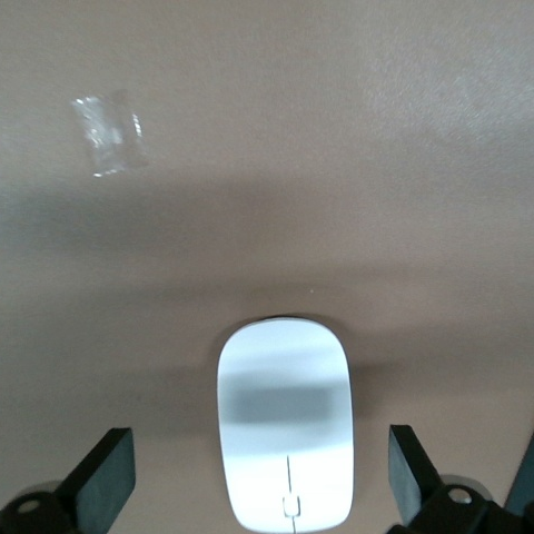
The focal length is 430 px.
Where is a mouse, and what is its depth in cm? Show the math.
Position in the image: (285, 423)
Edge pixels: (218, 426), (353, 424)
Size in pixels = sqrt((353 - 218)^2 + (426 - 424)^2) = 135 px
Physical size: about 6.0 cm
Depth = focal length * physical size / size in pixels = 430 * 6.0 / 135 = 19.1 cm
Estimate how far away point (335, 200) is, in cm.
18.1
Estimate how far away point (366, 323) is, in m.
0.196
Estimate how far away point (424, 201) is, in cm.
18.1
